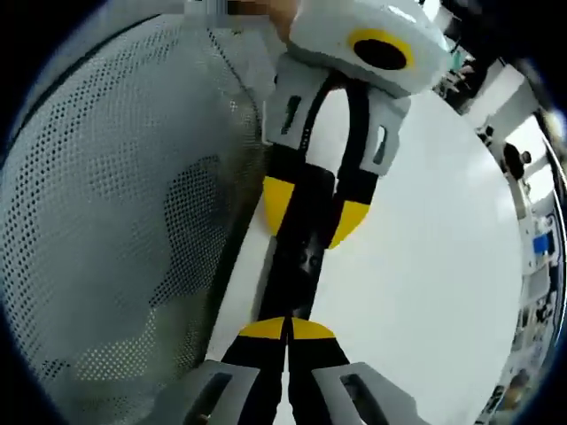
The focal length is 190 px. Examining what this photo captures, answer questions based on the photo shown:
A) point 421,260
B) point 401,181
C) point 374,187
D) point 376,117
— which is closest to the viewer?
point 376,117

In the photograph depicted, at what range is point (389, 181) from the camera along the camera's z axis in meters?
0.192

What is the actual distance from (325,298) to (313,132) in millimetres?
174

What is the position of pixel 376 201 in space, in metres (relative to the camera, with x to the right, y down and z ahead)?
(0.098, -0.026, 0.181)

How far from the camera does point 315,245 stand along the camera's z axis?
0.140 m

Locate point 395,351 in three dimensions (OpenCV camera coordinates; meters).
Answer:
(0.118, 0.134, 0.139)

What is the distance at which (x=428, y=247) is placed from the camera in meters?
0.178

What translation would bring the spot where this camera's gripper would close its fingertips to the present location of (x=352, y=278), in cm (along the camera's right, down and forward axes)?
(4.8, -0.8, 2.6)

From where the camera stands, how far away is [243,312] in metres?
0.132

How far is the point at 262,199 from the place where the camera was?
0.522 feet

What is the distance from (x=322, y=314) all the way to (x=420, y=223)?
16.0cm

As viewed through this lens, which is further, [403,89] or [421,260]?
[421,260]

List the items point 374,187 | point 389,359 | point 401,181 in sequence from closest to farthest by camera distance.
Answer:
point 374,187 < point 389,359 < point 401,181

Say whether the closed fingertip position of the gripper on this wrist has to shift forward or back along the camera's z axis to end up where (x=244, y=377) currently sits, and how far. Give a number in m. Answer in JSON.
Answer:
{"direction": "back", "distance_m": 0.082}

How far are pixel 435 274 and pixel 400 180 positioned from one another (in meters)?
0.127

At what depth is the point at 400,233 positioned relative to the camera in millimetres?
175

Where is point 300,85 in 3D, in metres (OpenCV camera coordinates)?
(0.009, -0.081, 0.086)

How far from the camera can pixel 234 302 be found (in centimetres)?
13.3

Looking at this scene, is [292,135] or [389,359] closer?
[292,135]

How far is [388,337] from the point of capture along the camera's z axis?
14.3cm

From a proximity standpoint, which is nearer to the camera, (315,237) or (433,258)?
(315,237)

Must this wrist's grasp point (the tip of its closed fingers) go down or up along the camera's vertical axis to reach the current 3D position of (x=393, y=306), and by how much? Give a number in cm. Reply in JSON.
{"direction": "down", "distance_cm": 2.6}

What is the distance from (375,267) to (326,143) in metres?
0.141

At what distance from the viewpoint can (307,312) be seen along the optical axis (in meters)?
0.126

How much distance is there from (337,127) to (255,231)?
0.163 metres

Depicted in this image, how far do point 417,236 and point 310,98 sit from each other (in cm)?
18.8

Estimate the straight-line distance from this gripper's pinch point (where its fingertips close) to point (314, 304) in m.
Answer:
0.023
